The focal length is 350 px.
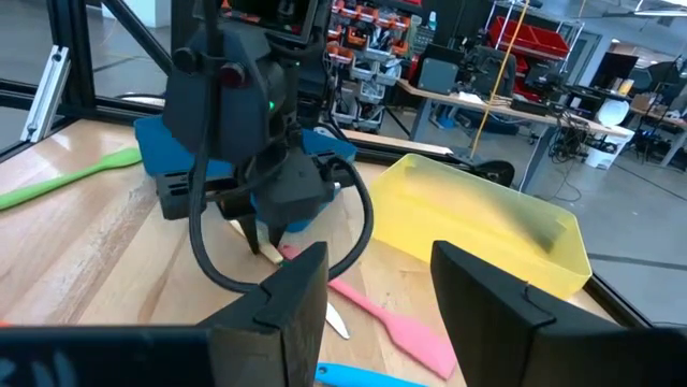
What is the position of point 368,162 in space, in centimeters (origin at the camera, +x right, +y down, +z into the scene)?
(4.5, -6.2, 67.3)

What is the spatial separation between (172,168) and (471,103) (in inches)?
85.55

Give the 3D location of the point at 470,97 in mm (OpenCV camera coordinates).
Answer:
(874, -679, 2407)

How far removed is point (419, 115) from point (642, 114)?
12.634ft

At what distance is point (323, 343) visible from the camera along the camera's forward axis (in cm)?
28.7

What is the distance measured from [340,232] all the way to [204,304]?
0.19m

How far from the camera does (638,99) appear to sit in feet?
14.55

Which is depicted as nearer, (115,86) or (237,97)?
(237,97)

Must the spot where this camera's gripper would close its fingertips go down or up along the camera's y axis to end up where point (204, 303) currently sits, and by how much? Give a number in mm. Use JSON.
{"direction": "down", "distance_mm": 75}

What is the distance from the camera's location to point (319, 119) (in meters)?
0.63

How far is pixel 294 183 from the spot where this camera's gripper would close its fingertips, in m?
0.17

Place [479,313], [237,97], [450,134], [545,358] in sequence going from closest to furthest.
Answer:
[545,358] → [479,313] → [237,97] → [450,134]

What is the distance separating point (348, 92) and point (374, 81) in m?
0.20

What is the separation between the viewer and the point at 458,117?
3.61 meters

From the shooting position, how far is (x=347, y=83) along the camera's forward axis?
2.22 m

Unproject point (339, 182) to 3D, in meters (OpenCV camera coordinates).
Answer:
(-0.006, -0.013, 0.349)

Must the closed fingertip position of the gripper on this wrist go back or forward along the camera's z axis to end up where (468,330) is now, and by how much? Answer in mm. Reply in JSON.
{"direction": "back", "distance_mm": 29}

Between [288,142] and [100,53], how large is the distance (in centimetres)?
457.1

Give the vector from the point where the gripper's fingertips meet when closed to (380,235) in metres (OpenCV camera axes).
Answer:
(0.033, 0.034, 0.328)

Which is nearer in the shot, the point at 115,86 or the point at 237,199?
the point at 237,199

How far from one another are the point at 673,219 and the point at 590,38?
8.270 feet

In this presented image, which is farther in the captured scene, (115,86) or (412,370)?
(115,86)

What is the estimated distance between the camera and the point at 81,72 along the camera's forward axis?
0.53 m

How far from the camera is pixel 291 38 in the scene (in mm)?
226

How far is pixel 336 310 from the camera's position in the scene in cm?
32.3

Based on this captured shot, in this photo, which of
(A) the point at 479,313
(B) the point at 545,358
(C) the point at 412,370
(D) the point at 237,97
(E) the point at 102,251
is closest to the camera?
(B) the point at 545,358

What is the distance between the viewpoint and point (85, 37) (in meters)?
0.52
